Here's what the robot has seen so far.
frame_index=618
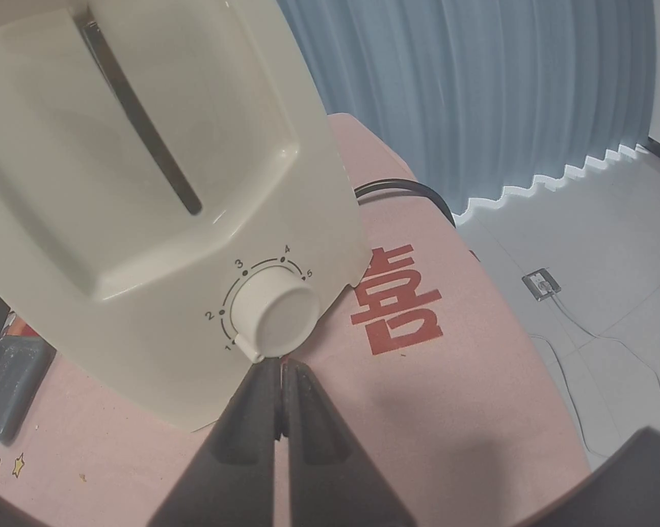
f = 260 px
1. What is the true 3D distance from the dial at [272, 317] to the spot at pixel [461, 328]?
0.083 m
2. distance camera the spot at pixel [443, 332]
0.114 m
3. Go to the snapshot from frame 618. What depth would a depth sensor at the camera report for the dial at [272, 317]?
0.082 m
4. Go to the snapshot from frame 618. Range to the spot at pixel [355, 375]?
0.111 m
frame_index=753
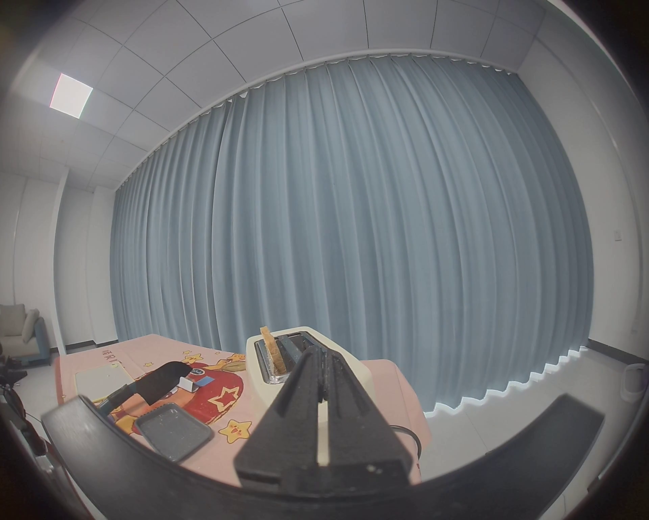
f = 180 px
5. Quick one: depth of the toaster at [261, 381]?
0.160 m
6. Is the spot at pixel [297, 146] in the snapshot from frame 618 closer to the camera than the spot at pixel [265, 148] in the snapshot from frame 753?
yes
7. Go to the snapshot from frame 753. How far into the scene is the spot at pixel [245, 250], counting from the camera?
1.125 m
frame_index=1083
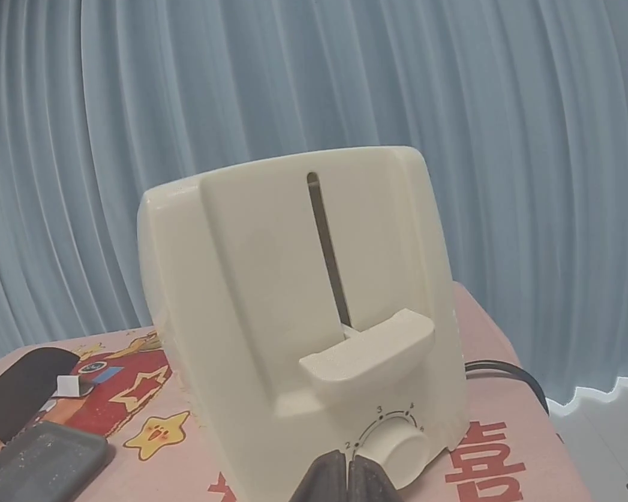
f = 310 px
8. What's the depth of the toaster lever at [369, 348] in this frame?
0.101 m
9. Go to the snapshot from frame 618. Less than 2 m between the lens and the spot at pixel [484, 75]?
yes
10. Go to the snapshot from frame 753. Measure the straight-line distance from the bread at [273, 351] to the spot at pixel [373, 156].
1.128 m
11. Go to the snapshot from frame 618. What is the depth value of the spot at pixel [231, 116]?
0.067 m
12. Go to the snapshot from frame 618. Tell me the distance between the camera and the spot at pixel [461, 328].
0.113 m
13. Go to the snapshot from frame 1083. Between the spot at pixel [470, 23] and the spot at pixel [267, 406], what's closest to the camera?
the spot at pixel [267, 406]
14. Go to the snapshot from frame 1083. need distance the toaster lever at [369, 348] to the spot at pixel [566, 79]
1.091 m
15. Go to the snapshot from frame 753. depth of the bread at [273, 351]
0.197 m
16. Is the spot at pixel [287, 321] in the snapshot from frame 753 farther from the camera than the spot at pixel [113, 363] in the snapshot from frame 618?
yes
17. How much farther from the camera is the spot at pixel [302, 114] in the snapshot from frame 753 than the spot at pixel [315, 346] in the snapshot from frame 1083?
0.992 m
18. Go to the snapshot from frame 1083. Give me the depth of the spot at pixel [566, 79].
0.700 m
